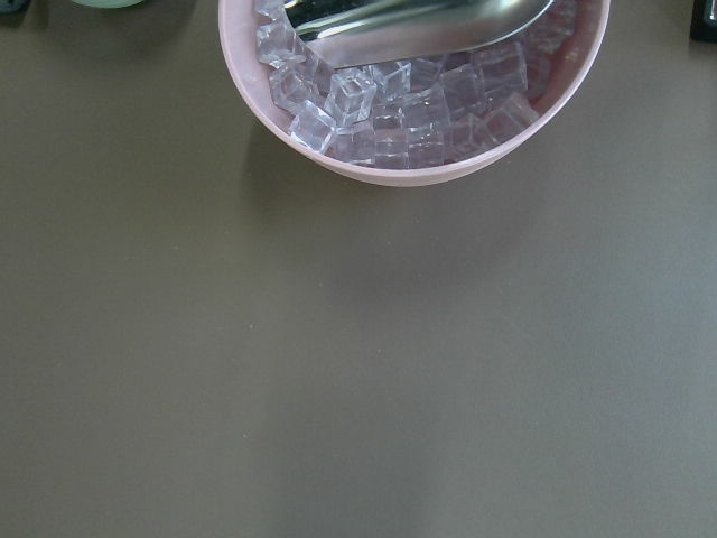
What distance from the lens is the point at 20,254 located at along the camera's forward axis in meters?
0.374

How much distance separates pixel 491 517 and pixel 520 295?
0.134 m

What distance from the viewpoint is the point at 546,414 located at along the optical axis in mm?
313

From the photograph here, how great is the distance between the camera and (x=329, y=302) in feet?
1.119

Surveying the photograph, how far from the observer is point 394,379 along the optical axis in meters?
0.328

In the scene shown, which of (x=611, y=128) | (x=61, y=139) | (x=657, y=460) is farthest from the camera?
(x=61, y=139)

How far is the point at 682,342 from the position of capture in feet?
1.019

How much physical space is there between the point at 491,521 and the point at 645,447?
0.101m

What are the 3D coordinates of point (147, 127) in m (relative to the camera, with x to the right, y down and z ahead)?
(-0.156, -0.103, 0.379)

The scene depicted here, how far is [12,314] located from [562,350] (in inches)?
14.76

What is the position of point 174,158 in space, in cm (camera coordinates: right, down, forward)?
(-13.3, -7.8, 37.2)

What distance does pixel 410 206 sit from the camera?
0.346 metres

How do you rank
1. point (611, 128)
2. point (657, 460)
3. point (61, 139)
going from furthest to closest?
1. point (61, 139)
2. point (611, 128)
3. point (657, 460)

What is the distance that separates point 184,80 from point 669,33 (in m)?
0.339

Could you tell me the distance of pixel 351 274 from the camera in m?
0.342

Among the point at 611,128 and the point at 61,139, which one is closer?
the point at 611,128

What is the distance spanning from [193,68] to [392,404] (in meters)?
0.280

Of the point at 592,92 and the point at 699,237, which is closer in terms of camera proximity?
the point at 699,237

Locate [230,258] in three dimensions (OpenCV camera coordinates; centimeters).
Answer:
(-8.9, -0.6, 35.4)

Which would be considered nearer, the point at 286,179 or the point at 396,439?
the point at 396,439

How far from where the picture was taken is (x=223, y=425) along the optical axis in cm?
33.6

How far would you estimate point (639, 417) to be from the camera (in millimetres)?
307

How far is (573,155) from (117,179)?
1.041ft
